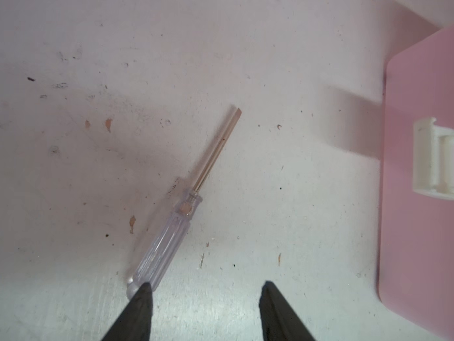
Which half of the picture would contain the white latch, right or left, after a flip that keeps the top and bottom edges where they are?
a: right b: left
b
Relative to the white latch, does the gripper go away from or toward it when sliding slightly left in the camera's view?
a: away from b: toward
a
